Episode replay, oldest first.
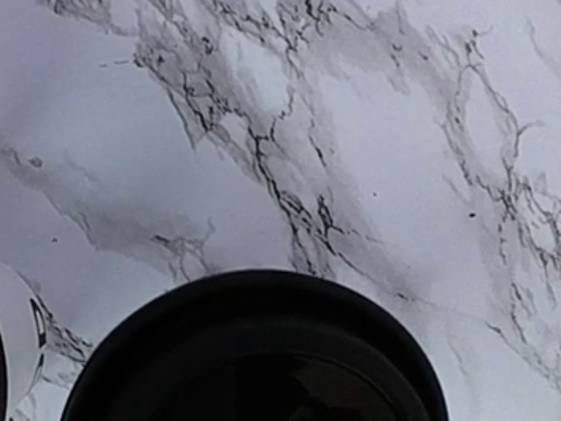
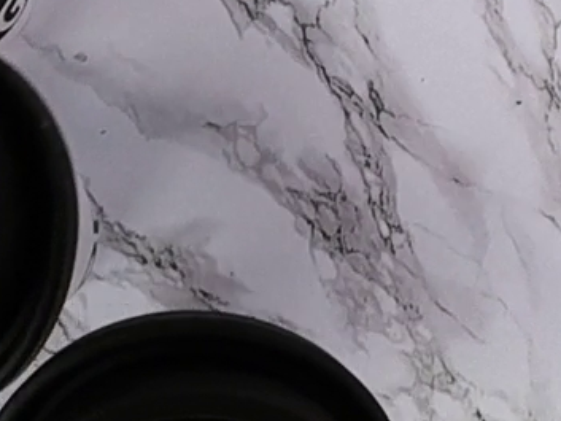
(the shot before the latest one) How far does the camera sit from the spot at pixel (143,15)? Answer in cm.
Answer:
I'd say 22.7 centimetres.
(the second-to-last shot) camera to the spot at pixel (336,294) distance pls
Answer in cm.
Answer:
Close to 11.0 centimetres.
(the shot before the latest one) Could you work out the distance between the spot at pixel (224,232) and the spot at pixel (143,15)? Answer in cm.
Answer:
I'd say 10.2 centimetres.
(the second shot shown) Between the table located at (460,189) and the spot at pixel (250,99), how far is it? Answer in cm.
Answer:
That's roughly 9.7 centimetres.
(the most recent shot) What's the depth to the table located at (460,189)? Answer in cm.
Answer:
The table located at (460,189) sits about 23.0 centimetres away.
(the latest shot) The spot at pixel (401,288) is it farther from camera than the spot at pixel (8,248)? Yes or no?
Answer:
yes
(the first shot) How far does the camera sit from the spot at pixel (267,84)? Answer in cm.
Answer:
Close to 23.3 centimetres.
